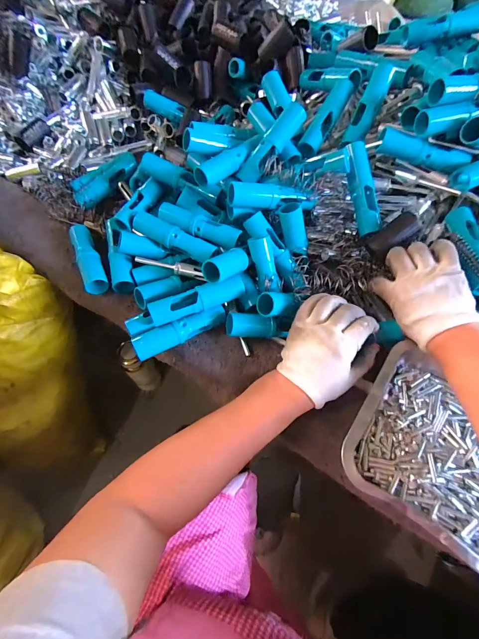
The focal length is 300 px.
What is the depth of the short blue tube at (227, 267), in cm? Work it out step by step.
Opposite edges: (202, 275), (247, 256)
Actual size ≈ 6.0 cm
Apparent size = sqrt((247 - 202)^2 + (275 - 256)^2) = 49 px
Distance = focal length * actual size / apparent size = 300 * 6.0 / 49 = 36.7 cm
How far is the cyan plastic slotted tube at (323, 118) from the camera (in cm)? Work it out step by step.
Opposite edges: (351, 79), (302, 156)
Actual size ≈ 13.3 cm
Apparent size = sqrt((351 - 302)^2 + (156 - 79)^2) = 91 px
Distance = focal length * actual size / apparent size = 300 * 13.3 / 91 = 43.8 cm
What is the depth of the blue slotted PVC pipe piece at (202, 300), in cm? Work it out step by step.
Opposite edges: (151, 317), (243, 283)
Actual size ≈ 12.2 cm
Apparent size = sqrt((243 - 151)^2 + (317 - 283)^2) = 98 px
Distance = focal length * actual size / apparent size = 300 * 12.2 / 98 = 37.3 cm
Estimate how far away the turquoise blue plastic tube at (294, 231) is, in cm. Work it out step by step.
Opposite edges: (289, 202), (297, 254)
Actual size ≈ 7.0 cm
Apparent size = sqrt((297 - 289)^2 + (254 - 202)^2) = 53 px
Distance = focal length * actual size / apparent size = 300 * 7.0 / 53 = 39.6 cm
